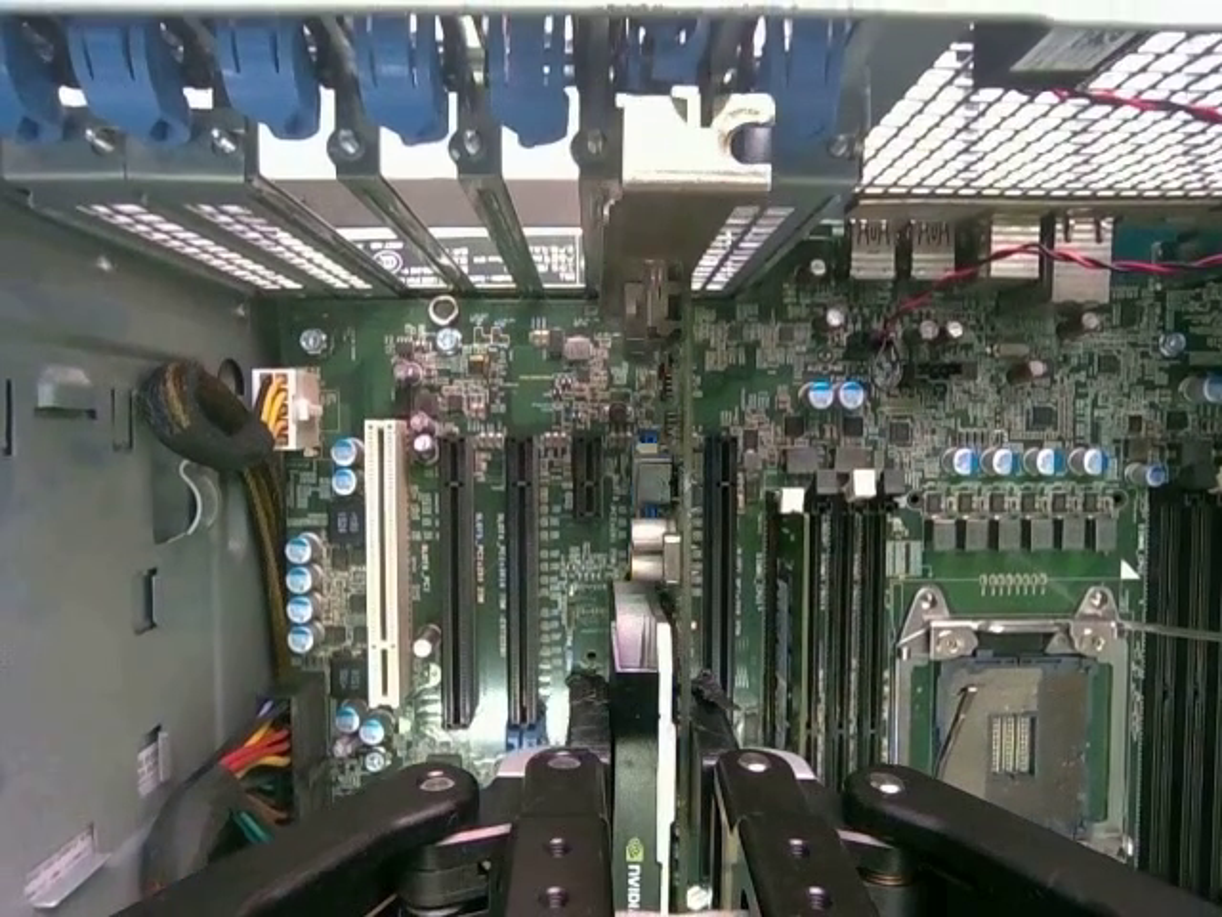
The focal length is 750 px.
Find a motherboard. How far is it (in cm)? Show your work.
Location: (898, 533)
Edge pixels: (289, 496), (1164, 568)
Apparent size = sqrt((1164 - 289)^2 + (568 - 496)^2) = 878 px
Actual size: about 27.8 cm
Depth = focal length * actual size / apparent size = 750 * 27.8 / 878 = 23.7 cm
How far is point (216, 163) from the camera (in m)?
0.123
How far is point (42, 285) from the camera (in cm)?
14.2
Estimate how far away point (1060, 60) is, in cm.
9.9
